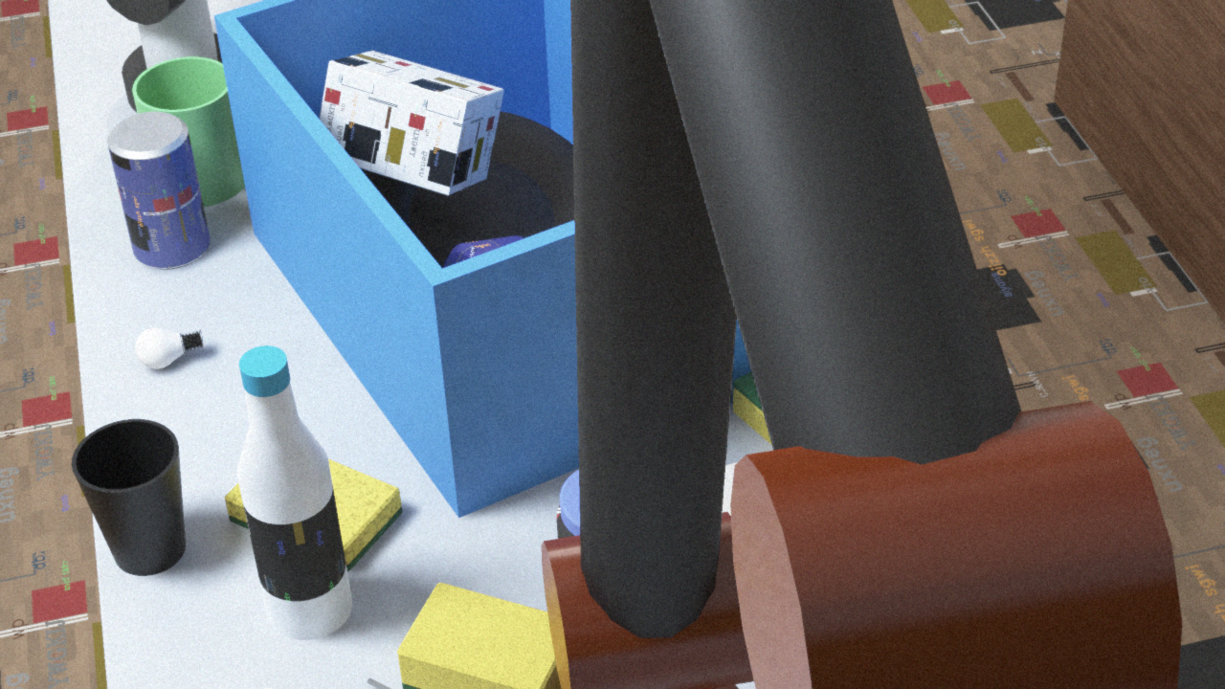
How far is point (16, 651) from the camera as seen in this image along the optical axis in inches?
98.66

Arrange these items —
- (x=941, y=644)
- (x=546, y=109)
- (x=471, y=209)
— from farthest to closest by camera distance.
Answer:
(x=546, y=109) → (x=471, y=209) → (x=941, y=644)

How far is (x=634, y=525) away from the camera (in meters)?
1.065

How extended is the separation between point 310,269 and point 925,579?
108.4cm

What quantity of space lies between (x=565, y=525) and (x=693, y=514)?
0.259m

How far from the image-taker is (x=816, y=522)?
585 mm

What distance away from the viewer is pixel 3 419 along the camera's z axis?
2832 mm

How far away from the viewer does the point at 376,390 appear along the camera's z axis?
155.2 centimetres

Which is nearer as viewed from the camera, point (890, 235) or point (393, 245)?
point (890, 235)

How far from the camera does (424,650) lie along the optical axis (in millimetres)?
1323

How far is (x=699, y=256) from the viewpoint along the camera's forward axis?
909 millimetres

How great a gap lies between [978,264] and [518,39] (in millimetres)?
1446

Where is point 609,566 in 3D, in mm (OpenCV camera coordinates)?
(-2, 122, 1105)

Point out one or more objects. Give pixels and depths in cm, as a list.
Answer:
- box [412,121]: 155.6 cm
- can [159,189]: 164.4 cm

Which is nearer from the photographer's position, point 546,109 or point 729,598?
point 729,598

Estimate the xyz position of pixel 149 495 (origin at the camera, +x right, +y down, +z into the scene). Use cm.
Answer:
(-31.8, 10.4, 137.6)

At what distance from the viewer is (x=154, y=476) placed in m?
1.443

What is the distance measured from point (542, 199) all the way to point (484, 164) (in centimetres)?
7.0
